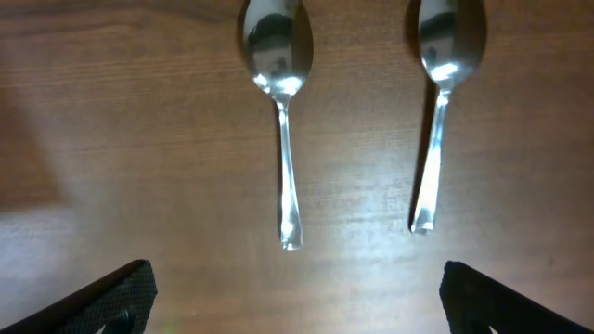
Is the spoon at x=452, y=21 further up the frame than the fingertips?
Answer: Yes
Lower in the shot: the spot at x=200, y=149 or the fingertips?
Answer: The fingertips
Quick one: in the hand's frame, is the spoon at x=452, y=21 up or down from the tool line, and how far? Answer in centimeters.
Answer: Up by 8 cm
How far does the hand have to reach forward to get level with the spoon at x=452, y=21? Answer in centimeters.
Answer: About 13 cm
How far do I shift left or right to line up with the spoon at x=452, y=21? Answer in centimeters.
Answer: Right by 9 cm
